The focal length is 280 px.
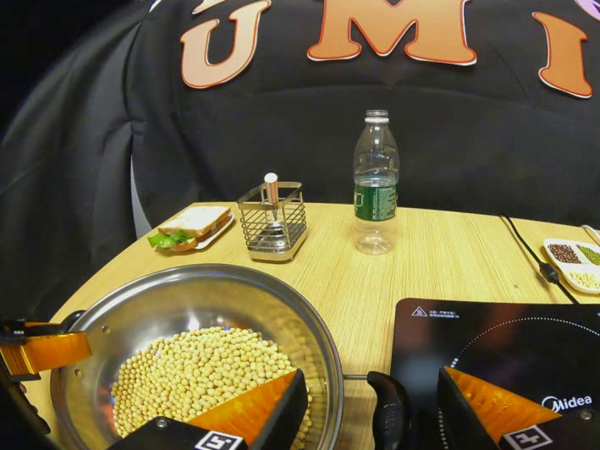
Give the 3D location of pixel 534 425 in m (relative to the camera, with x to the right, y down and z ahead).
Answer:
(0.076, 0.078, 0.040)

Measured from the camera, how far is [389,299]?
11.41 inches

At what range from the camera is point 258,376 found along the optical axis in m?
0.190

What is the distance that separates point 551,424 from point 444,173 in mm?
569

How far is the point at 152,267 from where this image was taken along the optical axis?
0.428 metres

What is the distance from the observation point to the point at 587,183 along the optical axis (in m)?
0.358

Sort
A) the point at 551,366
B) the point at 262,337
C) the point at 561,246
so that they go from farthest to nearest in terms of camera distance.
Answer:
1. the point at 561,246
2. the point at 262,337
3. the point at 551,366

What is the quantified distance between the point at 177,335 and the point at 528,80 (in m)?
0.768

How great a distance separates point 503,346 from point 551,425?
135mm

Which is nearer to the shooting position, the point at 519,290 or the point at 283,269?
the point at 519,290

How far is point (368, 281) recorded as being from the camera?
1.072 feet

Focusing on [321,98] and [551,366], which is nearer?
[551,366]

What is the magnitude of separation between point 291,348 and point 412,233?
320mm

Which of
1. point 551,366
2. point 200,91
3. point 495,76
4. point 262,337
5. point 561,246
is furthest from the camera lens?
point 200,91

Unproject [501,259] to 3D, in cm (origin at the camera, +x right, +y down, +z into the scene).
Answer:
(29.7, 5.1, 32.0)

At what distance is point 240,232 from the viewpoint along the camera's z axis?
1.643 feet

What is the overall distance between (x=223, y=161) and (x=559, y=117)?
813 millimetres

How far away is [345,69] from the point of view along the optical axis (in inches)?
19.17

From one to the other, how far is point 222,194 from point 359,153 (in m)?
0.483

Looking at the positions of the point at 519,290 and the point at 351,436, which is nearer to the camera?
the point at 351,436

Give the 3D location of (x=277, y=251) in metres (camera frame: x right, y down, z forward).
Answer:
(-0.034, 0.043, 0.391)

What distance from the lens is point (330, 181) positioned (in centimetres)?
62.4

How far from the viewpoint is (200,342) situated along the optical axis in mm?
234
